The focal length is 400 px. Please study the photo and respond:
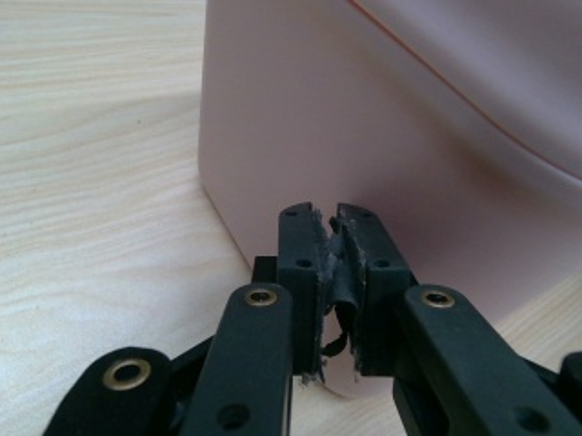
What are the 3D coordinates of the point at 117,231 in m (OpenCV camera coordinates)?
(-0.081, 0.006, 0.183)

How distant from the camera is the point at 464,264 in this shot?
0.279ft

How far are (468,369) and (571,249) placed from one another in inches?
1.51

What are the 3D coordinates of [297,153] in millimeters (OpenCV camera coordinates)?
(2, -20, 120)

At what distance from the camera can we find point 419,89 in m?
0.07

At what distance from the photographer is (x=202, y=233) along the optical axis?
194 mm

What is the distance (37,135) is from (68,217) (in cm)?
6.1

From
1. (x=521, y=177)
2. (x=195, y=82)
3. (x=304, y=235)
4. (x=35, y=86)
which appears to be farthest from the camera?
(x=195, y=82)

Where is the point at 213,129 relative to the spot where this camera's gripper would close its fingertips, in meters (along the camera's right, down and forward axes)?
(-0.044, -0.047, 0.064)

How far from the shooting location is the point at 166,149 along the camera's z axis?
22.5 centimetres

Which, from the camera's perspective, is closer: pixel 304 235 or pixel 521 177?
pixel 521 177

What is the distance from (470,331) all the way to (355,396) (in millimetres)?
103

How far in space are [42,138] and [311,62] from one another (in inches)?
7.03

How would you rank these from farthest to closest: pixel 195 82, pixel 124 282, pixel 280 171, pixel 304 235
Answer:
pixel 195 82 → pixel 124 282 → pixel 280 171 → pixel 304 235

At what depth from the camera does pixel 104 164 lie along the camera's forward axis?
0.21 m

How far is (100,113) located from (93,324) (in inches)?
5.29

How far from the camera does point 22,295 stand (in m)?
0.15

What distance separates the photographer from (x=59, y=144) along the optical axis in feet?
0.69

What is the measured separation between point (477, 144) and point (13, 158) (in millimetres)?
214

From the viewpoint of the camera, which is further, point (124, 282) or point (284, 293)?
point (124, 282)

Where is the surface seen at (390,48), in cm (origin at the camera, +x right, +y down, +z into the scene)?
(1.9, -3.3, 7.6)

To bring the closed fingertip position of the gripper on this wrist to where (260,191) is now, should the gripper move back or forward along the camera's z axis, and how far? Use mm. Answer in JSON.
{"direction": "forward", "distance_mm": 47}

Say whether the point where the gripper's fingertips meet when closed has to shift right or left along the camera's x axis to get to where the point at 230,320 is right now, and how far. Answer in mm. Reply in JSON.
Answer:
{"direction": "left", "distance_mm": 20}

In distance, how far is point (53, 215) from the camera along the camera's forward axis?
181 mm

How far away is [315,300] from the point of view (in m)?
0.08

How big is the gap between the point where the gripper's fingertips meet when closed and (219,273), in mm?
83

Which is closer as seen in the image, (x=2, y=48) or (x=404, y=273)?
(x=404, y=273)
